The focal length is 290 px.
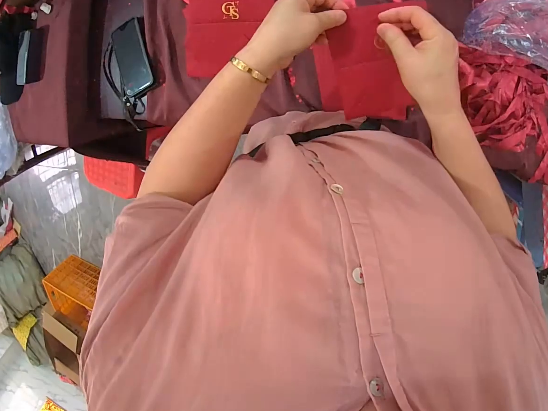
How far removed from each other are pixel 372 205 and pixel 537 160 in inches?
20.52

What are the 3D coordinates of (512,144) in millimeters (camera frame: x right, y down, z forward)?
(432, -109, 384)

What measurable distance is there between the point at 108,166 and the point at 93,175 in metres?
0.125

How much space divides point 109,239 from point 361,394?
0.257m

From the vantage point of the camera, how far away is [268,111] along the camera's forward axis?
482 mm

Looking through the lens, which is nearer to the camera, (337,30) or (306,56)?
(337,30)

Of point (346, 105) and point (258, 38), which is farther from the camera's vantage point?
point (346, 105)

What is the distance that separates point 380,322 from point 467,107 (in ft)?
1.408

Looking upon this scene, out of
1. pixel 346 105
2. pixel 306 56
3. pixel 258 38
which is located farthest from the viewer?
pixel 306 56

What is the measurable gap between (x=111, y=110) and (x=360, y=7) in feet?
1.754

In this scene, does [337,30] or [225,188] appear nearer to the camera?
[225,188]

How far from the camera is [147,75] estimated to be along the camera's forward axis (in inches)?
18.75

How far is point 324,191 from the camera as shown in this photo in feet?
0.719

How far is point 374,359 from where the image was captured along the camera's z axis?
0.449ft

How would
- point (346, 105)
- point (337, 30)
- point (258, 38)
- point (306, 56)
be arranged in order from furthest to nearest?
point (306, 56) → point (346, 105) → point (337, 30) → point (258, 38)

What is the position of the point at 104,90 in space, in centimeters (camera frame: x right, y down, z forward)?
(-38.5, -24.6, 52.3)

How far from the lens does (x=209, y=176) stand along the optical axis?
288mm

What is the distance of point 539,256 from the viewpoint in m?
0.618

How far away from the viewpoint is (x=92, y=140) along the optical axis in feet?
2.014

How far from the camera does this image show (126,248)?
9.40 inches

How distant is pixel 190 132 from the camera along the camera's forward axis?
27.3 centimetres

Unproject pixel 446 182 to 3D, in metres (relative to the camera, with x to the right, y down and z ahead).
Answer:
(0.173, -0.023, 0.253)

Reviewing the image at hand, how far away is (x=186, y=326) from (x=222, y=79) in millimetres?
217
